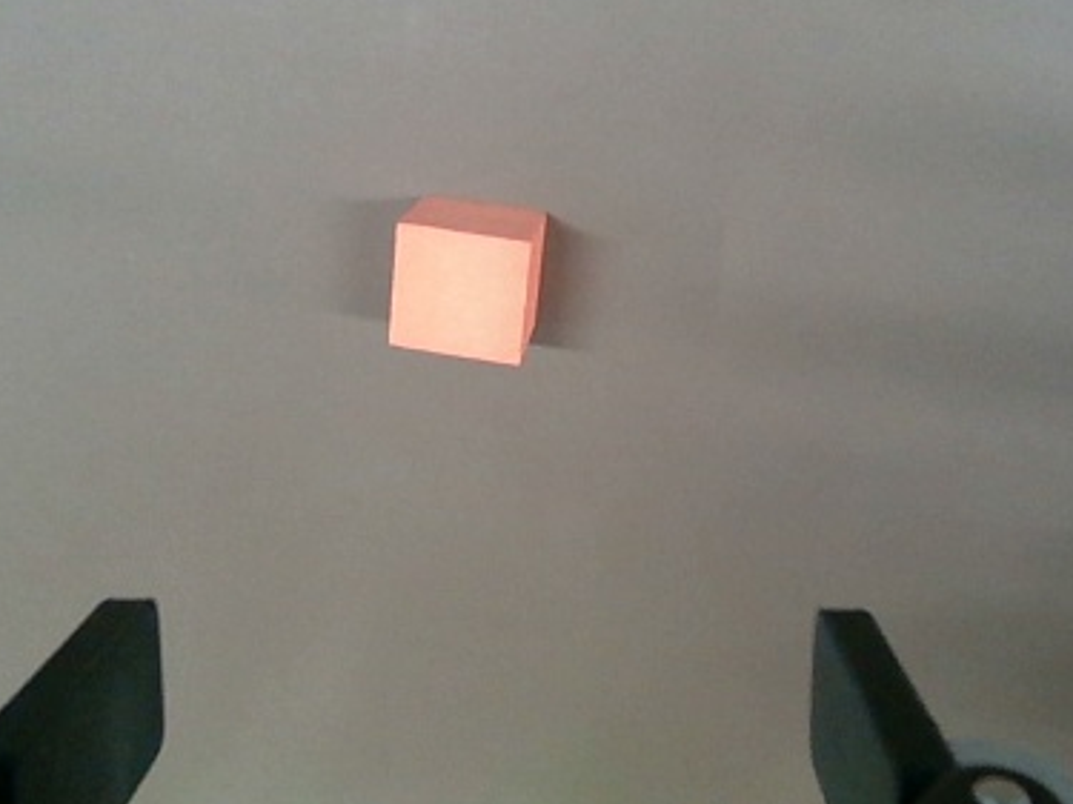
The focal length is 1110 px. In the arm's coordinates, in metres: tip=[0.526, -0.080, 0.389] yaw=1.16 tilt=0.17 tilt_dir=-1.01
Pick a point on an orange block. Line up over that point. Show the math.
Orange block: at (470, 256)
Going straight down, the gripper lands at: (612, 192)
Gap right in the image ≈ -0.061 m
Gap up in the image ≈ -0.019 m
Image right, in the arm's axes = (cos(yaw), sin(yaw)) = (cos(1.16), sin(1.16)) = (0.399, 0.917)
Image up, in the arm's axes = (-sin(yaw), cos(yaw)) = (-0.917, 0.399)
Move = gap right × image right + gap up × image up = -0.061 × (0.399, 0.917) + (-0.019) × (-0.917, 0.399) = (-0.007, -0.064) m
New position = tip + move = (0.526, -0.080) + (-0.007, -0.064) = (0.519, -0.144) m
Length of the move = √((-0.007)² + (-0.064)²) = 0.064 m
Lined up already (within 0.02 m)? 0.064 ≥ 0.02, so no
